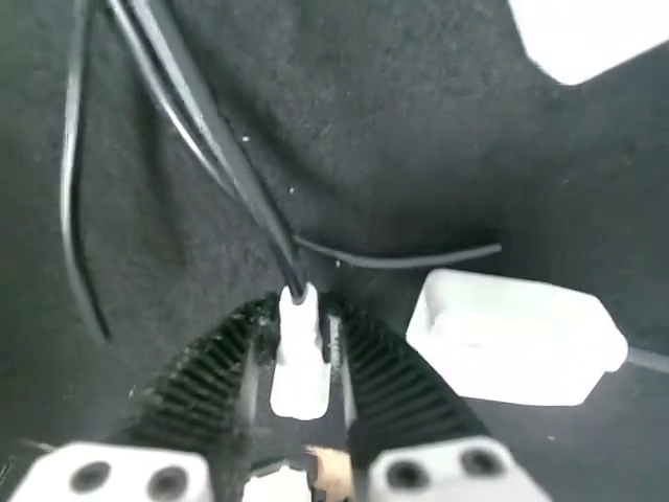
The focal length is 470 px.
Prompt: What depth would a depth sensor at the camera report for pixel (644,475)?
A: 18 cm
B: 36 cm
Response: A

Prompt: What's the distance between pixel (310,352) and pixel (339,210)?
A: 6 cm
B: 4 cm
Response: B

Prompt: Please tell me the depth of pixel (339,210) as seen from the camera.
A: 12 cm
B: 76 cm
C: 22 cm
D: 41 cm
Response: A

Prompt: How far is pixel (476,341) to pixel (54,347)?
A: 22 cm
B: 8 cm
C: 13 cm
Response: C

Prompt: Which sits further from the lens, pixel (310,352) or pixel (54,347)?
A: pixel (310,352)
B: pixel (54,347)
Response: B

Prompt: What distance separates pixel (104,74) from the camera?
A: 7 cm
B: 10 cm
C: 5 cm
Response: B

Prompt: If you measured from the camera, would pixel (476,341) or pixel (362,398) be closer?
A: pixel (362,398)
B: pixel (476,341)
Response: A

